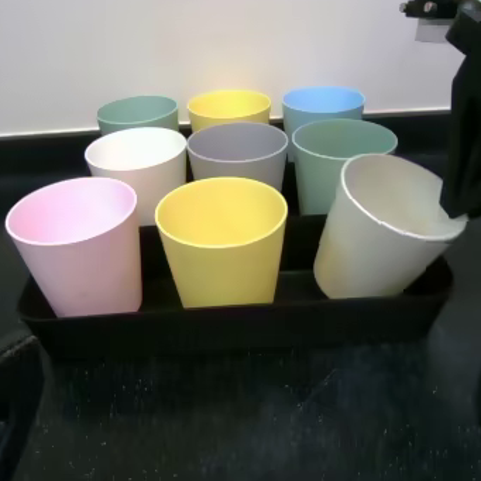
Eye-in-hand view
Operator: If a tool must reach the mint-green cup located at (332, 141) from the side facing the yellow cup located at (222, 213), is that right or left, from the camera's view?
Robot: left
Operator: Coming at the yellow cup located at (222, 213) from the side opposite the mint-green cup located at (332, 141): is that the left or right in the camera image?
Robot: left
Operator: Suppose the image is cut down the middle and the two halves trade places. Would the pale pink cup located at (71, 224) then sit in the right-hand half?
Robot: yes
